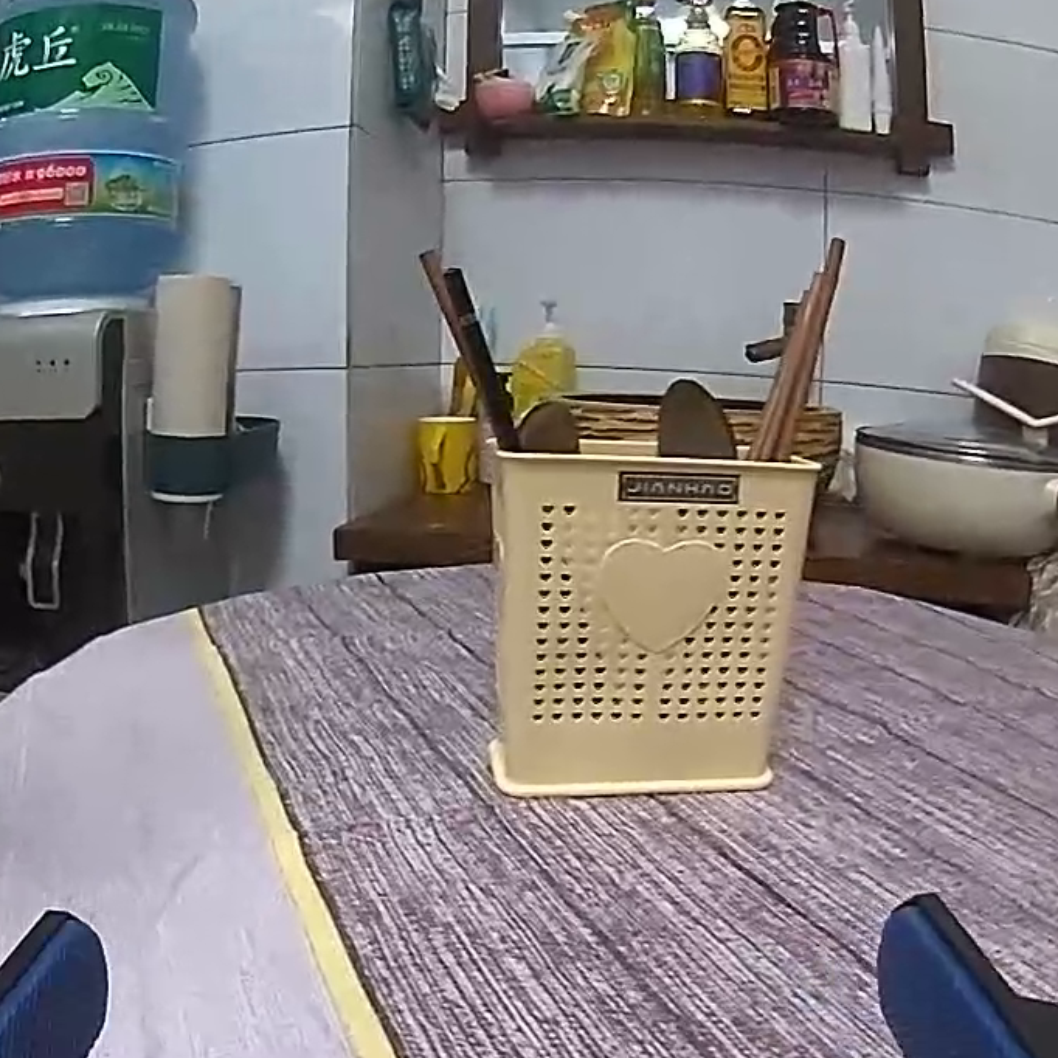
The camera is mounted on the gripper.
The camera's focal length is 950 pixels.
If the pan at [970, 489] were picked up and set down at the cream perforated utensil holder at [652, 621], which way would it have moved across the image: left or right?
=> left
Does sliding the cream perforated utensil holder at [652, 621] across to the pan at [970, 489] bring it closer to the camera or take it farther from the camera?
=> farther
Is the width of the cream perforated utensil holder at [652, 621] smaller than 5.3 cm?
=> nope
